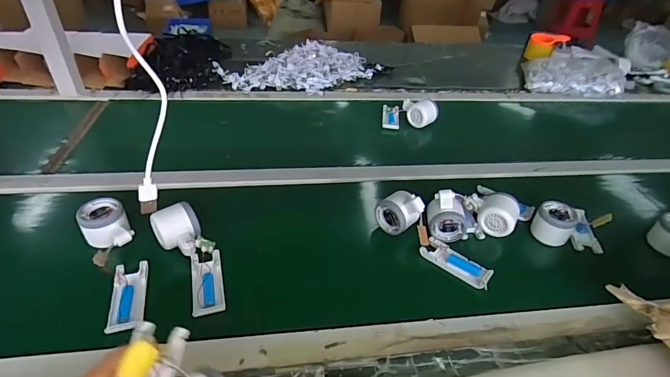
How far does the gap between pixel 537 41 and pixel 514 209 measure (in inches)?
35.52

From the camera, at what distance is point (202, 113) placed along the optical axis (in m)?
0.915

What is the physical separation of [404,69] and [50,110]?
944mm

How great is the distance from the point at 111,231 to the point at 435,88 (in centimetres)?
85.2

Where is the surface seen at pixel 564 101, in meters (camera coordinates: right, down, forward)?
(0.677, -0.256, 1.115)

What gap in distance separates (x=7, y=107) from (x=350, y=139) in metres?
0.827

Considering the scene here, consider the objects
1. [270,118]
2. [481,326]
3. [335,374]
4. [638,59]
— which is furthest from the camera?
[638,59]

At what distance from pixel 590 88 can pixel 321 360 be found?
1.057 m

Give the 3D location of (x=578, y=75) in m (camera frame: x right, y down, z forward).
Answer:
(0.685, -0.319, 1.061)

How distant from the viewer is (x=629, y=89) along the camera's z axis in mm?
1074

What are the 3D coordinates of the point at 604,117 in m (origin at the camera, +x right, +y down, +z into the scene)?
(0.802, -0.213, 1.125)

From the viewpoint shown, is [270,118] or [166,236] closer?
[166,236]

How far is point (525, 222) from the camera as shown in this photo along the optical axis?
65.8cm

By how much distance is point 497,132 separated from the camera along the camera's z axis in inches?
63.33

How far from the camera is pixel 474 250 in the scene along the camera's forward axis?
0.637 metres

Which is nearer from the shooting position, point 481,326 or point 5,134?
point 481,326

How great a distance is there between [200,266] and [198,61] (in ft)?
2.378

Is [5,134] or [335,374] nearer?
[335,374]

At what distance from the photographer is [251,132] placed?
0.892 meters

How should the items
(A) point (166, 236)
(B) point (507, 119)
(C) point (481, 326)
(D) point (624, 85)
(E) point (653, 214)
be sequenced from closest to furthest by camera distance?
1. (C) point (481, 326)
2. (A) point (166, 236)
3. (E) point (653, 214)
4. (D) point (624, 85)
5. (B) point (507, 119)

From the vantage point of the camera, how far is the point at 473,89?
1061mm

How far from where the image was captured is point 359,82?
110.9cm

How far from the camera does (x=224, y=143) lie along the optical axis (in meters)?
0.887
